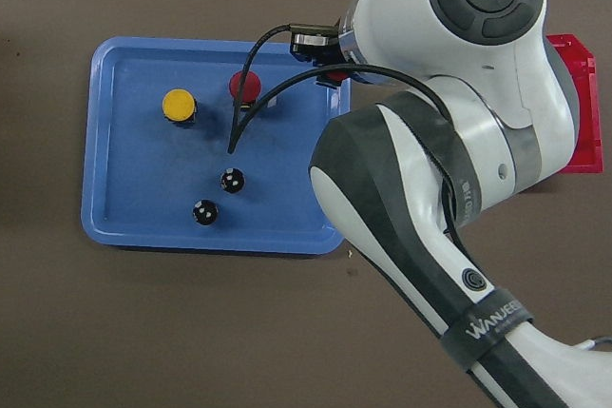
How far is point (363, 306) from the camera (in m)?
0.83
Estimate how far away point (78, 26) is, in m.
0.88
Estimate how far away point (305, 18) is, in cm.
87.4
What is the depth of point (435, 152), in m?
0.40
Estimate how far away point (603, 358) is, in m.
0.34
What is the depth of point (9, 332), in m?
0.82
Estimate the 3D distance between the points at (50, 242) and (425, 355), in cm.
49.7
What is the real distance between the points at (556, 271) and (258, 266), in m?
0.38
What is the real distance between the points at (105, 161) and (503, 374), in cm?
58.8
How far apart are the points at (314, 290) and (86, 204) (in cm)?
31.1
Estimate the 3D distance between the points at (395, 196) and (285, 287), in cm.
46.7
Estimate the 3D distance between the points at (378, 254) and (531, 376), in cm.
10.6
